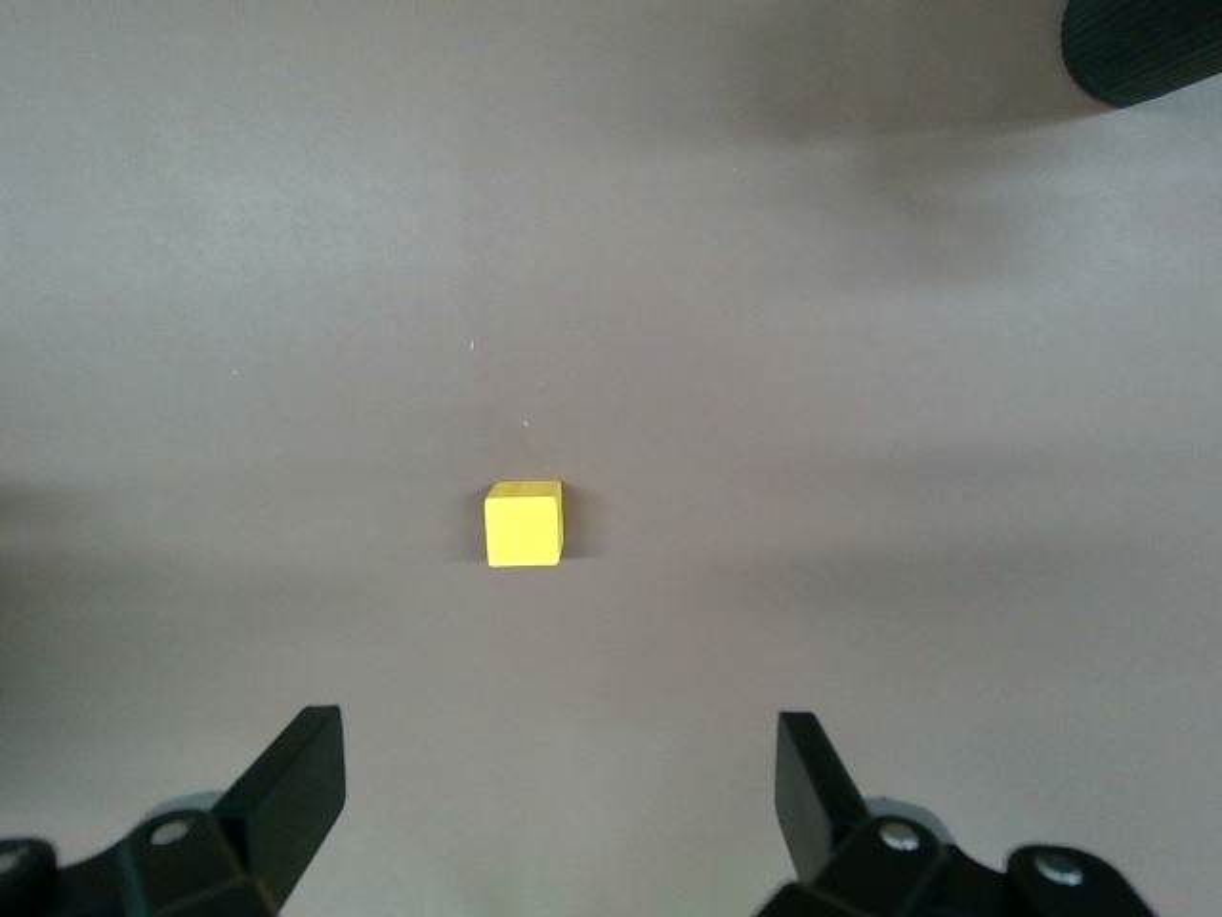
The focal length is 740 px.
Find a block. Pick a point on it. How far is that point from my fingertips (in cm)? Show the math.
Where the fingertips would meet: at (567, 730), depth ~ 16.4 cm
Block: at (526, 526), depth ~ 50.5 cm
Ahead = object depth - fingertip depth = 50.5 - 16.4 = 34.1 cm
Right of the fingertips ~ -5.0 cm
Down from the fingertips ~ -1.6 cm
Straight-line distance = sqrt(ahead**2 + right**2 + down**2) = sqrt(34.1**2 + (-5.0)**2 + (-1.6)**2) = 34.5 cm
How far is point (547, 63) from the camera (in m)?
0.489
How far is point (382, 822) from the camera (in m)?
0.615
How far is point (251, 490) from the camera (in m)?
0.553
